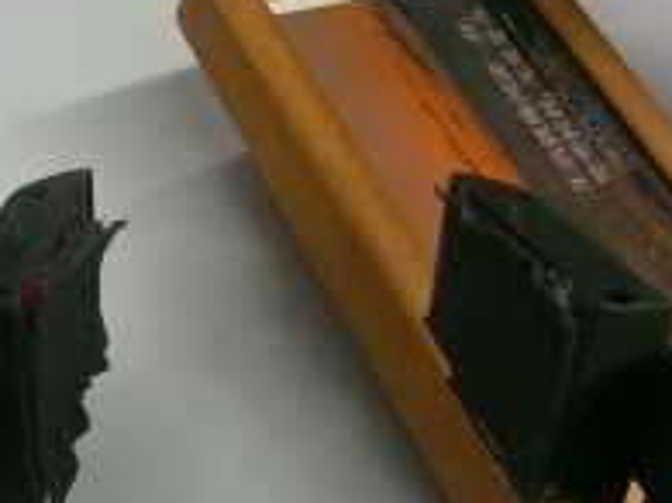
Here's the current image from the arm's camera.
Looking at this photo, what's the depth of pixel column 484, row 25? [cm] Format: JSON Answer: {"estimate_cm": 21.4}
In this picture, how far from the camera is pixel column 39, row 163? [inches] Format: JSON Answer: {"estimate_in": 8.1}
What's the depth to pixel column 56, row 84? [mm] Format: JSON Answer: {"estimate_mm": 225}
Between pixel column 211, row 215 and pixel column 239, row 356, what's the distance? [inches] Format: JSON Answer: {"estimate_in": 1.8}
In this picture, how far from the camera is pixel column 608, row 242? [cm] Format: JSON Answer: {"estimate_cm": 20.0}
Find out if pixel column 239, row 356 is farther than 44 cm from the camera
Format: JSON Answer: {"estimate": false}
